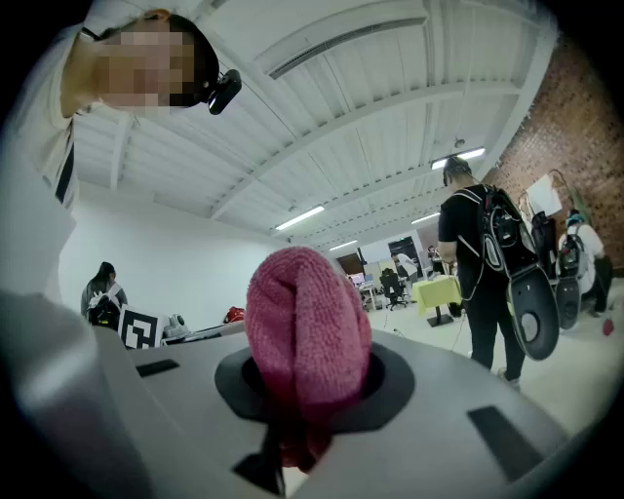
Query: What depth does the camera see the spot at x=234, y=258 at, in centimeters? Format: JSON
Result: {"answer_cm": 278.2}
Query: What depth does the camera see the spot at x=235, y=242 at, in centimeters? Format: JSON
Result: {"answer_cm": 292.1}
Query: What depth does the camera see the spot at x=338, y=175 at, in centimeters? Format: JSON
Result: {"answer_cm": 249.7}
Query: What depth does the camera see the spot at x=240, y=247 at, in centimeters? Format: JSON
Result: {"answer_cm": 299.6}
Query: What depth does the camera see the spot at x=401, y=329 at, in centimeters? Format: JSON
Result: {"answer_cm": 219.0}
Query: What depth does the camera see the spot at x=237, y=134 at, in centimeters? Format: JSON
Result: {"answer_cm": 135.0}
